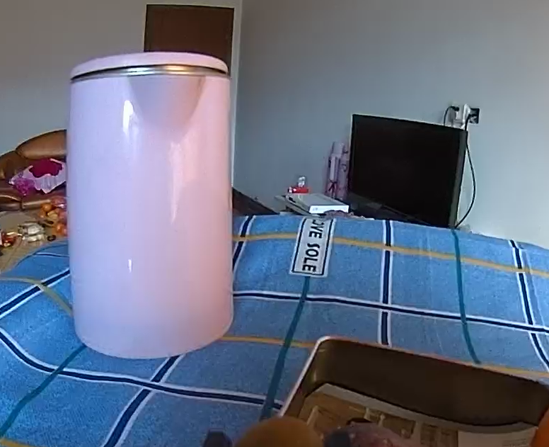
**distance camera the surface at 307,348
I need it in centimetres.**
32

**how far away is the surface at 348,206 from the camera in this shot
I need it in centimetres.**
227

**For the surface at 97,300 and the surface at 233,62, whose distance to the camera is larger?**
surface at 233,62

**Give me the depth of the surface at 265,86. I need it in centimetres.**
373

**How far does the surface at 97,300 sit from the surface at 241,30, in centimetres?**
444

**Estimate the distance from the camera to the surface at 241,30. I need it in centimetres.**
420

